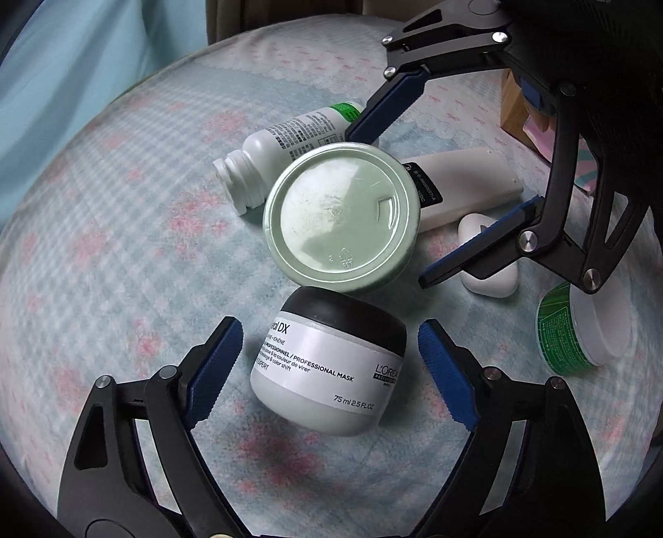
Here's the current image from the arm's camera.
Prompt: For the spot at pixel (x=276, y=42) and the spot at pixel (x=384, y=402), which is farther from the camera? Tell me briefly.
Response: The spot at pixel (x=276, y=42) lies farther out.

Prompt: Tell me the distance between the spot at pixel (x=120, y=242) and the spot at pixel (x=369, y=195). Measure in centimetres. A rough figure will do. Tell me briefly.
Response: They're about 18 cm apart.

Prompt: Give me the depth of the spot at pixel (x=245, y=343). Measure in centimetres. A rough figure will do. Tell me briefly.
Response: It's 12 cm away.

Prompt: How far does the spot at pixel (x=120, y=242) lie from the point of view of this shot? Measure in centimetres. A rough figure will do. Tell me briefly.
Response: Estimated at 14 cm.

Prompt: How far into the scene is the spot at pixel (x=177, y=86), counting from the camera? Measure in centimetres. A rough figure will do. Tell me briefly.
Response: The camera is 26 cm from the spot at pixel (x=177, y=86).

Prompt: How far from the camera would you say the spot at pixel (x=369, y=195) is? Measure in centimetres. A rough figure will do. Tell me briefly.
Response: Roughly 11 cm.

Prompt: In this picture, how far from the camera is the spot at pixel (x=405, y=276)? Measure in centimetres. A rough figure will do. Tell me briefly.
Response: About 15 cm.

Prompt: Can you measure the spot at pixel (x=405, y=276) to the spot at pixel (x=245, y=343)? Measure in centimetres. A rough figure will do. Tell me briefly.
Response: ~10 cm

